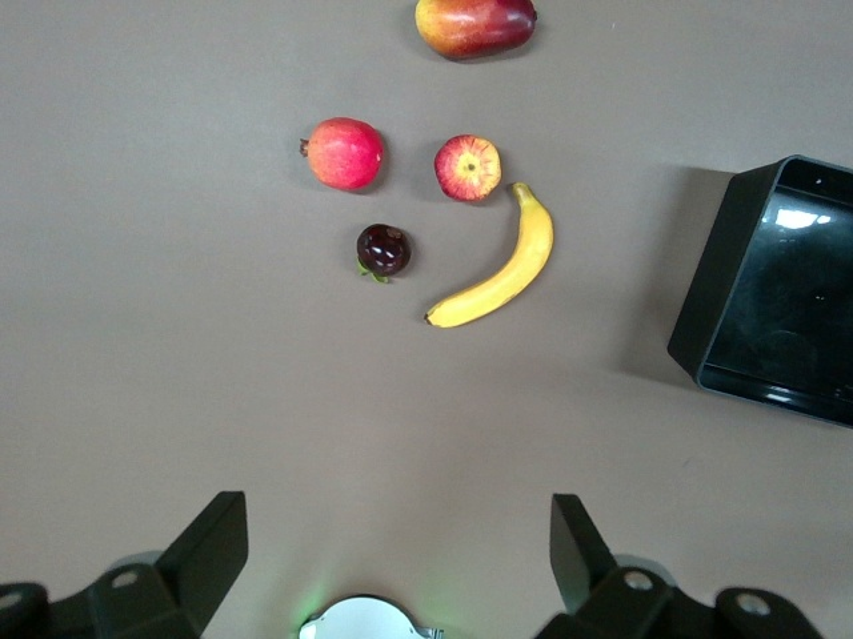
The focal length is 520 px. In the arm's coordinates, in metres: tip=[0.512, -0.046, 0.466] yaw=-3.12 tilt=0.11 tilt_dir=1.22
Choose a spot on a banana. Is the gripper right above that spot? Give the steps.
Banana: at (521, 268)
Spot straight below the gripper: (437, 306)
Gap right in the picture ≈ 0.095 m
Gap up in the picture ≈ 0.044 m
Picture right, in the arm's axes = (cos(yaw), sin(yaw)) = (cos(-3.12), sin(-3.12)) = (-1.000, -0.022)
Picture up, in the arm's axes = (-sin(yaw), cos(yaw)) = (0.022, -1.000)
Move = gap right × picture right + gap up × picture up = 0.095 × (-1.000, -0.022) + 0.044 × (0.022, -1.000) = (-0.094, -0.046) m
Target = tip + move = (0.512, -0.046) + (-0.094, -0.046) = (0.418, -0.092) m
Length of the move = √((-0.094)² + (-0.046)²) = 0.105 m
Lined up (within 0.02 m)? 0.105 ≥ 0.02, so no
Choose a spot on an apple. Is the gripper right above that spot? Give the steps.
Apple: at (468, 167)
Spot straight below the gripper: (437, 306)
Gap right in the picture ≈ 0.034 m
Gap up in the picture ≈ 0.151 m
Picture right, in the arm's axes = (cos(yaw), sin(yaw)) = (cos(-3.12), sin(-3.12)) = (-1.000, -0.022)
Picture up, in the arm's axes = (-sin(yaw), cos(yaw)) = (0.022, -1.000)
Move = gap right × picture right + gap up × picture up = 0.034 × (-1.000, -0.022) + 0.151 × (0.022, -1.000) = (-0.031, -0.152) m
Target = tip + move = (0.512, -0.046) + (-0.031, -0.152) = (0.481, -0.198) m
Length of the move = √((-0.031)² + (-0.152)²) = 0.155 m
Lined up (within 0.02 m)? 0.155 ≥ 0.02, so no
